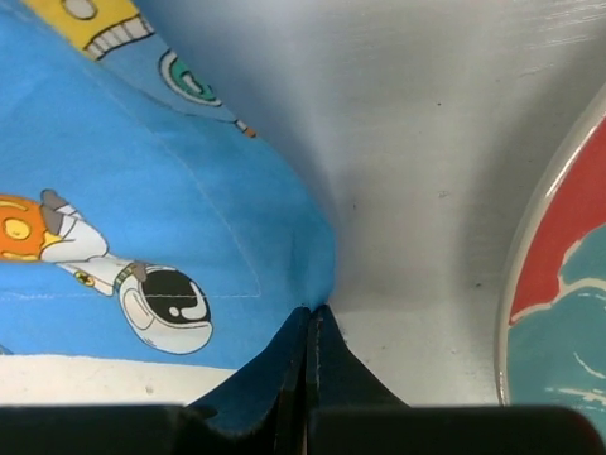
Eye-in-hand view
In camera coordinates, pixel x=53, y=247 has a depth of 16.1 centimetres.
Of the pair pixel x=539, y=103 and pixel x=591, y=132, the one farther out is pixel x=539, y=103.
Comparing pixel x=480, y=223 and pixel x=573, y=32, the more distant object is pixel x=480, y=223.
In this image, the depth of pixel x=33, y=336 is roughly 19.7 centimetres.
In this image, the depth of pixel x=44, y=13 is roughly 11.8 centimetres.
